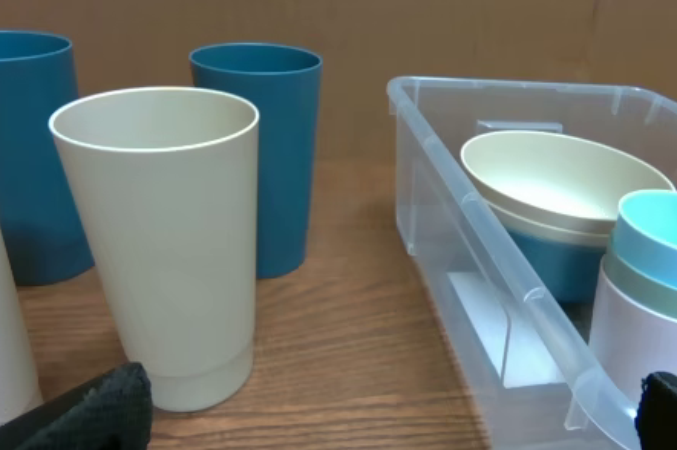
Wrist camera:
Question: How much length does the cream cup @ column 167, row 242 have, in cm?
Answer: 17.9 cm

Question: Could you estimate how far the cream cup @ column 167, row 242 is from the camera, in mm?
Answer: 219 mm

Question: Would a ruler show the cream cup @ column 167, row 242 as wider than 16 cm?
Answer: nope

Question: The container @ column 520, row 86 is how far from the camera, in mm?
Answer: 474 mm

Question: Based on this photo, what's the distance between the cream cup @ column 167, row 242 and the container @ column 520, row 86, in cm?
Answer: 36.2 cm

